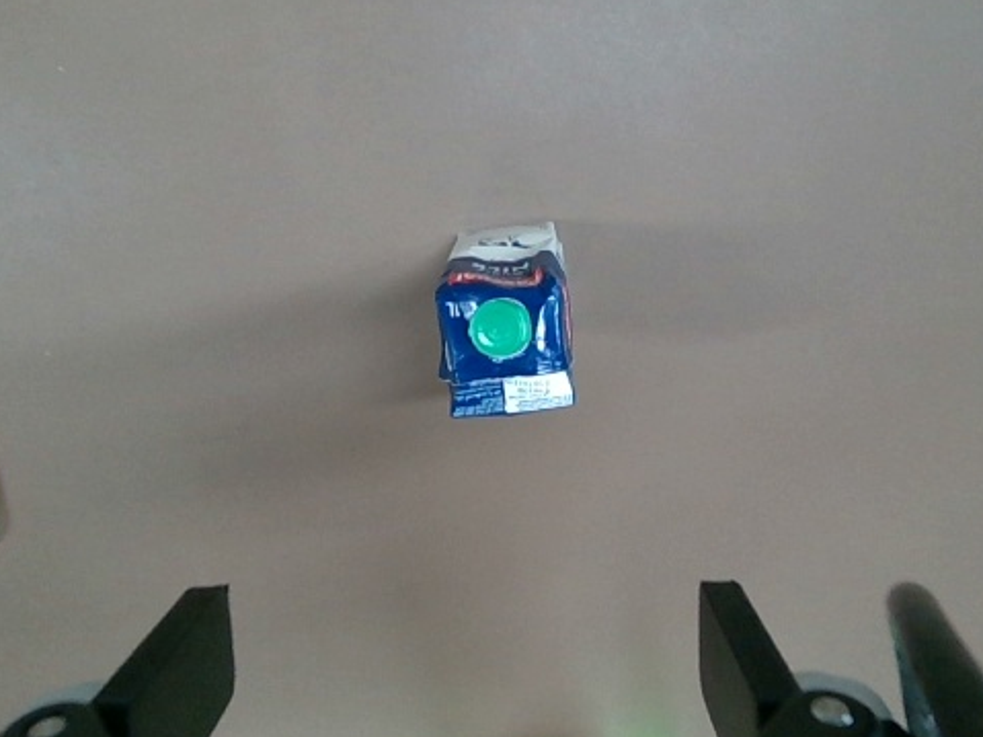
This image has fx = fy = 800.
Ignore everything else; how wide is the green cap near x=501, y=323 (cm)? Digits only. 3.3
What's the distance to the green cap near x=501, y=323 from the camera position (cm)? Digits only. 42.4
